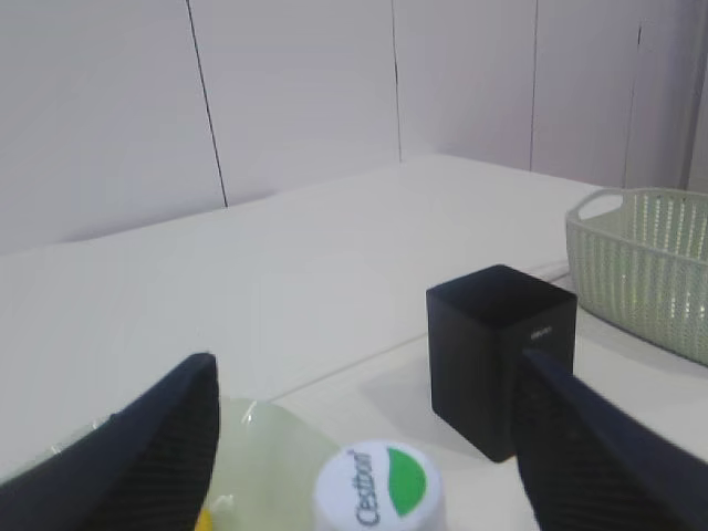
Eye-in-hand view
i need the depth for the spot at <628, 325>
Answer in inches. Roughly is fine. 19 inches
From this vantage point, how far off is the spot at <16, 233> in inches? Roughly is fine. 34 inches
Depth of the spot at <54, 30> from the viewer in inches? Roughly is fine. 32 inches
